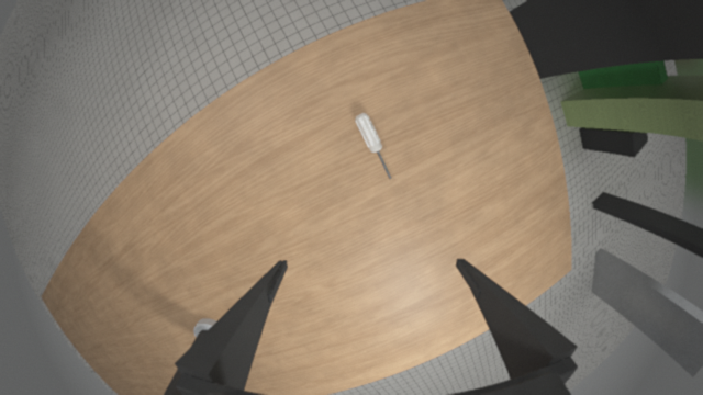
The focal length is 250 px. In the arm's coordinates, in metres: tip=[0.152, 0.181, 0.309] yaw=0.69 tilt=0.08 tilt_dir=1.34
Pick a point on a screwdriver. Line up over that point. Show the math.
Screwdriver: pixel (370, 137)
Where the gripper would land: (351, 183)
Error right in the image ≈ 0.024 m
Error up in the image ≈ 0.066 m
Image right, in the arm's axes = (cos(yaw), sin(yaw)) = (cos(0.69), sin(0.69)) = (0.771, 0.637)
Image up, in the arm's axes = (-sin(yaw), cos(yaw)) = (-0.637, 0.771)
Move = error right × image right + error up × image up = 0.024 × (0.771, 0.637) + 0.066 × (-0.637, 0.771) = (-0.024, 0.066) m
New position = tip + move = (0.152, 0.181) + (-0.024, 0.066) = (0.128, 0.247) m
Length of the move = √((-0.024)² + 0.066²) = 0.070 m
Lined up to begin with (within 0.02 m)? 0.070 ≥ 0.02, so no
